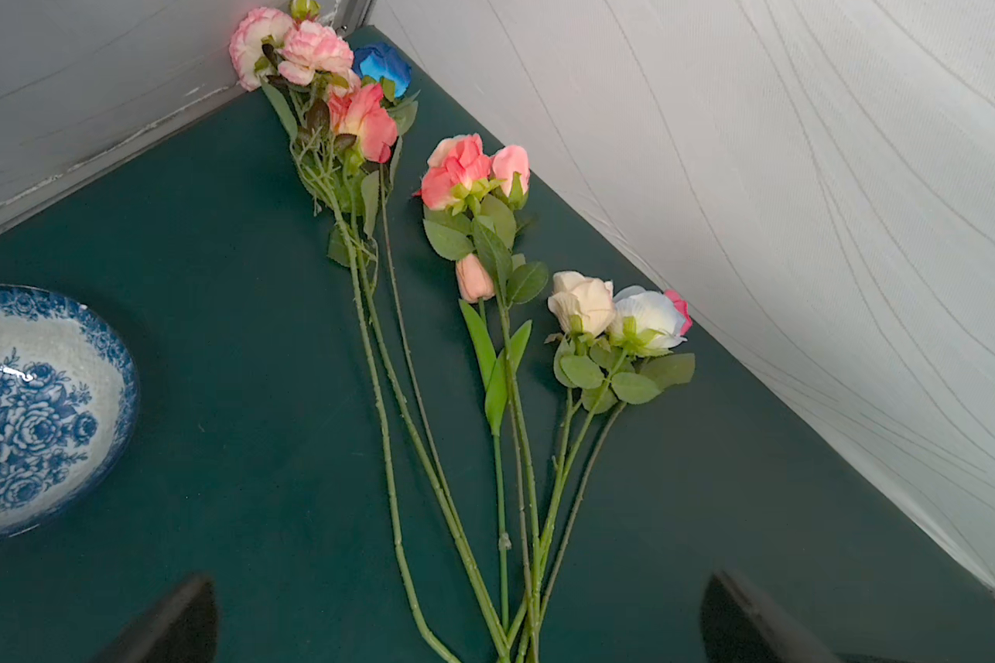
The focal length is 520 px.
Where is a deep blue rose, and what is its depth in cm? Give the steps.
Pixel: (380, 64)
Endpoints: (357, 48), (409, 83)
Apparent size = √((409 − 357)² + (83 − 48)²) = 63 px
True size ≈ 5.9 cm
Distance from the camera = focal length × true size ÷ apparent size = 520 × 5.9 ÷ 63 = 48.7 cm
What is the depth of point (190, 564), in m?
0.29
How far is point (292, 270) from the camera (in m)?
0.41
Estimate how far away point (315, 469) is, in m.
0.35
